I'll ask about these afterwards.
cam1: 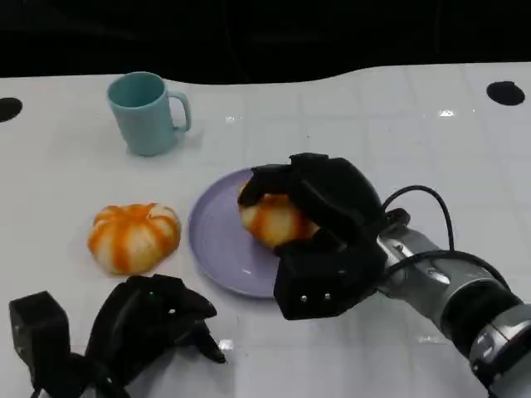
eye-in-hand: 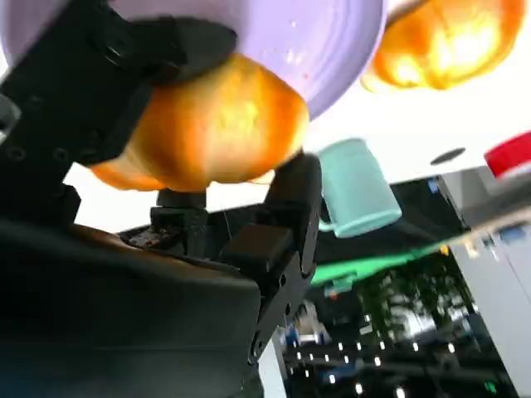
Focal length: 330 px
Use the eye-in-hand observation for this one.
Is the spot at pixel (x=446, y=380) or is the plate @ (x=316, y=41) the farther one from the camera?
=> The spot at pixel (x=446, y=380)
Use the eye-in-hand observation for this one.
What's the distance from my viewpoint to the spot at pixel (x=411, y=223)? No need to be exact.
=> 911 mm
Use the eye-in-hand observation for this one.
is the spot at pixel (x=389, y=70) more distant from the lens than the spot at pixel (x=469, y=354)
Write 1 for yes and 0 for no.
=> 0
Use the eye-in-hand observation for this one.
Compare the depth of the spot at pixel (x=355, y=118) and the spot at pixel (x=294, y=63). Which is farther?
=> The spot at pixel (x=355, y=118)
